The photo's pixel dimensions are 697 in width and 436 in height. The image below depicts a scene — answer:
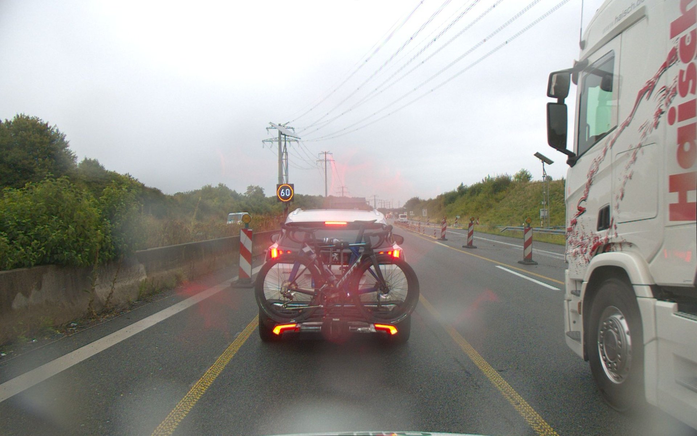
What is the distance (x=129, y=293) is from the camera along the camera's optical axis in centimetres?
991

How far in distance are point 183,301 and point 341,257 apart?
5009 millimetres

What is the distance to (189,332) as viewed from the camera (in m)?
7.66

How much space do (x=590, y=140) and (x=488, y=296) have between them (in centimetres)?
651

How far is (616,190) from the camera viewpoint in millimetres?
4871

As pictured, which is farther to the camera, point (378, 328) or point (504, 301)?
point (504, 301)

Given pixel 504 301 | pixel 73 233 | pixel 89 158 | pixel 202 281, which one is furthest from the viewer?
pixel 89 158

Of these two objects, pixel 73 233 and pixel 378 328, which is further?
pixel 73 233

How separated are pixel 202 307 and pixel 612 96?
697 cm

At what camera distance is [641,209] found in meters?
4.48

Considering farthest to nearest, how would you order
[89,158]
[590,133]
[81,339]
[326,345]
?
1. [89,158]
2. [81,339]
3. [326,345]
4. [590,133]

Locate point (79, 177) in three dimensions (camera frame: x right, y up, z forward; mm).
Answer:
(-32250, 4195, 68836)

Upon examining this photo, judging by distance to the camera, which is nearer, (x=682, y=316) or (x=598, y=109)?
(x=682, y=316)

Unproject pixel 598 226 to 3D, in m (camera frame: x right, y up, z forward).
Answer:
(2.23, -0.10, 5.34)

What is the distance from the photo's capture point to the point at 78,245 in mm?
8147

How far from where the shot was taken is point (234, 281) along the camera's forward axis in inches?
504

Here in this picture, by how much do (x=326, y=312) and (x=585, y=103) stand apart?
9.90ft

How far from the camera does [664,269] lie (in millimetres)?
4045

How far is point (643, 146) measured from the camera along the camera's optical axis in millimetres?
4403

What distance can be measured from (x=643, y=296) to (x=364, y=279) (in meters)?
2.88

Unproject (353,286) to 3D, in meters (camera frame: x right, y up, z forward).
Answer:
(-0.01, -0.71, 6.11)

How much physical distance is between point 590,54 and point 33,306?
22.4 feet

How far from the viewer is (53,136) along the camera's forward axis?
6623cm
